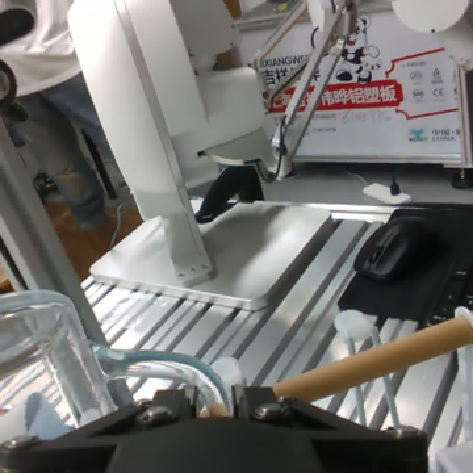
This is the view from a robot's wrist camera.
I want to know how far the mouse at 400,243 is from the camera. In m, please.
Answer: Somewhere near 0.633 m.
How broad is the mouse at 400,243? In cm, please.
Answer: 5.7 cm, roughly.
